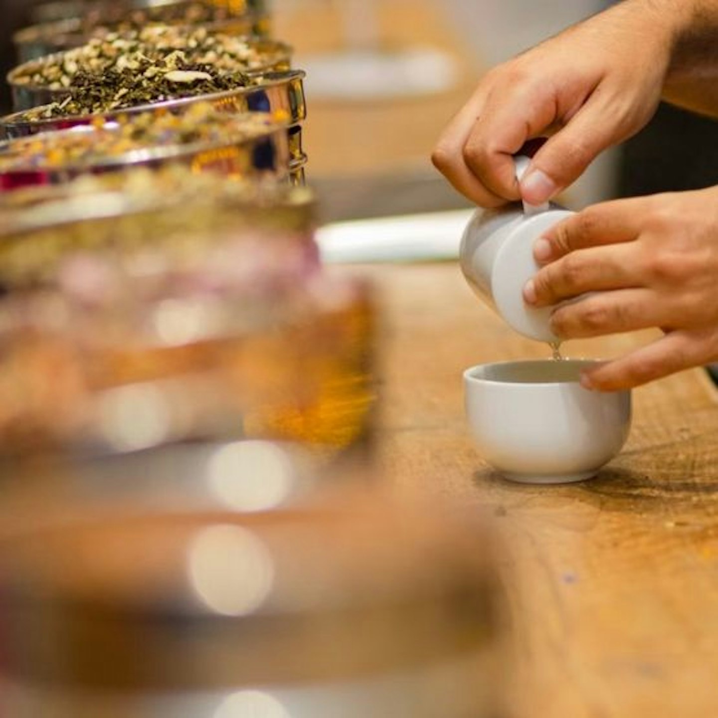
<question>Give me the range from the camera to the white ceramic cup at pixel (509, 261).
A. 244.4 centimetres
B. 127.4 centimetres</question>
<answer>B</answer>
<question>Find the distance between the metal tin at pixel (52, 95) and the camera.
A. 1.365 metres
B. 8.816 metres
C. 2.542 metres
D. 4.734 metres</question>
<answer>A</answer>
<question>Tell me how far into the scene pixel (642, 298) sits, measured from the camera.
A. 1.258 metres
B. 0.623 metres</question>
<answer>A</answer>
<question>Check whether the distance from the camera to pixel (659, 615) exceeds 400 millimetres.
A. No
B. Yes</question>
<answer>B</answer>
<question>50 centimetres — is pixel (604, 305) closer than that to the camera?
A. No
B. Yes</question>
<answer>A</answer>
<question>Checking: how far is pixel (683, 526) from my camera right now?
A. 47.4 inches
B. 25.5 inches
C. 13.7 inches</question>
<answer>A</answer>
